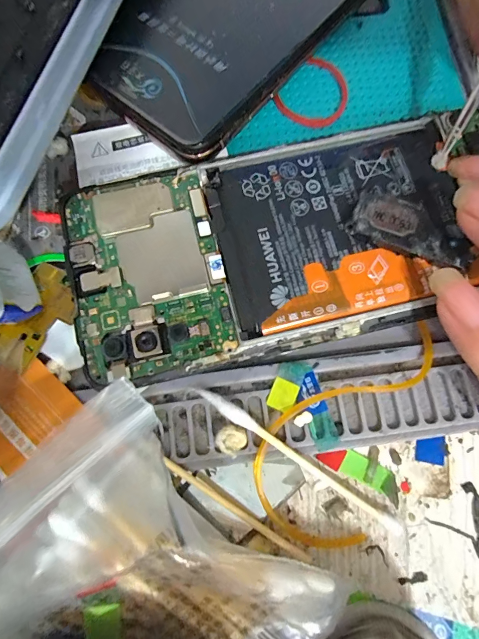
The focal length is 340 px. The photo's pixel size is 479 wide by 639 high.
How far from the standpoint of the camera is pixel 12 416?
109 mm

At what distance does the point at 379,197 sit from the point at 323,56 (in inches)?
3.03

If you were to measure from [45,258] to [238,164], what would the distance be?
8.0 cm

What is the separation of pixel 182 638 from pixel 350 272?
10.9 cm

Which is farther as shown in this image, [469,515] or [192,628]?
[469,515]

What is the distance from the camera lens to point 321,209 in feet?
0.388

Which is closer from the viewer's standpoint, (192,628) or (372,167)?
(192,628)

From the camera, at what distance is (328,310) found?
110 mm

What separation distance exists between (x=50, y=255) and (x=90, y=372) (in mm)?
53

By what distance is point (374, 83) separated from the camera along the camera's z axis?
5.63 inches

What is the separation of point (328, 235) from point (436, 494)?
0.097 metres

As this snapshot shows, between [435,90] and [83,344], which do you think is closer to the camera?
[83,344]

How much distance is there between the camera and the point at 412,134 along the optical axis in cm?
12.6

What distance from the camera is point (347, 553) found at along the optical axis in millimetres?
112

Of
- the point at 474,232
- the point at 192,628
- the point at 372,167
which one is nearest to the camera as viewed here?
the point at 192,628

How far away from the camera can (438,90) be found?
0.465 ft

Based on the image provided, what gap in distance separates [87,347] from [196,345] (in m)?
0.035

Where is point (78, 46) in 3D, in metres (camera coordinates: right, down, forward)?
(-0.056, -0.095, 0.117)

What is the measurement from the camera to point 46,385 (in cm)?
11.2

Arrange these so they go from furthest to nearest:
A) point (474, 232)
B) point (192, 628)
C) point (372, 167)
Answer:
point (372, 167) > point (474, 232) > point (192, 628)

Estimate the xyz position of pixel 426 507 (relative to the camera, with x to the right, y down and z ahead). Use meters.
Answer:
(0.064, 0.064, 0.116)

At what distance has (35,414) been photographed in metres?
0.109

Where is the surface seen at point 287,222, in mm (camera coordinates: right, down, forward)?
(16, -34, 117)
